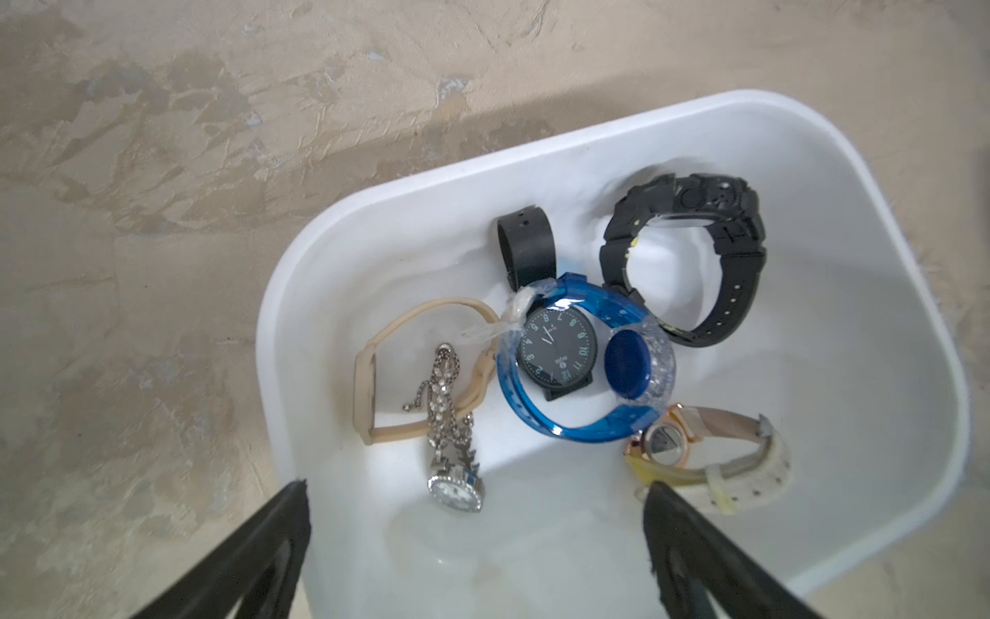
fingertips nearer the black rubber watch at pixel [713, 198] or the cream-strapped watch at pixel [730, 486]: The cream-strapped watch.
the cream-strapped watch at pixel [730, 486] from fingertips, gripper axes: 9.0cm right, then 2.3cm down, then 2.0cm forward.
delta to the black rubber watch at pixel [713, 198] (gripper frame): 10.0cm right, then 5.8cm up, then 8.6cm forward.
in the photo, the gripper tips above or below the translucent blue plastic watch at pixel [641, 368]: Below.
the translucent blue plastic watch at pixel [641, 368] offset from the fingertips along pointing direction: 6.1cm.
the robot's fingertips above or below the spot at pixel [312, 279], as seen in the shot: Below.
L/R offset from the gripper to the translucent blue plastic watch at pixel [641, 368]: 7.2cm right.
